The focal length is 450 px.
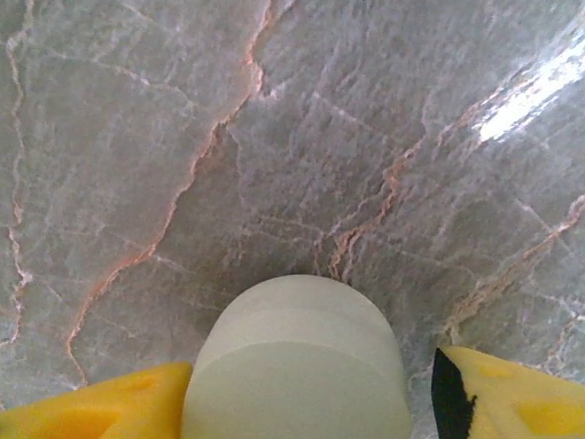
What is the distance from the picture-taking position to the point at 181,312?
10.0 centimetres

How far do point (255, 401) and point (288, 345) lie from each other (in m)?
0.011

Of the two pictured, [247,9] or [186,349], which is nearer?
[247,9]

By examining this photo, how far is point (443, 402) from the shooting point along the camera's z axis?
0.085 metres

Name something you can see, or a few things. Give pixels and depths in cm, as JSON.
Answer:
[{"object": "pale mint charging case", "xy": [295, 382], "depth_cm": 7.1}]

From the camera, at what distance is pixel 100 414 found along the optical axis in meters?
0.070

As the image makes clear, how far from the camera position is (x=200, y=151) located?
0.083 metres

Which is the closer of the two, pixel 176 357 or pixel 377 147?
pixel 377 147

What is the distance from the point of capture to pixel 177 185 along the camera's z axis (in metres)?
0.086

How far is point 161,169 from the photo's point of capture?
85 mm

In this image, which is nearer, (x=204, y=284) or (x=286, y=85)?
(x=286, y=85)

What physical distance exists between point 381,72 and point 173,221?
4.8 cm

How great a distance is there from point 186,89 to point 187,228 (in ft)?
0.090

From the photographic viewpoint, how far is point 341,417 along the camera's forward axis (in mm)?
72

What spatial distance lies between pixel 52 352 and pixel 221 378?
0.195ft

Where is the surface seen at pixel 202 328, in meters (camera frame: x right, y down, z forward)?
(-0.020, 0.024, 0.101)

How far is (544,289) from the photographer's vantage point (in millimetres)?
87

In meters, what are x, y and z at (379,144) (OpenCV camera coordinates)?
(0.015, -0.013, 0.078)
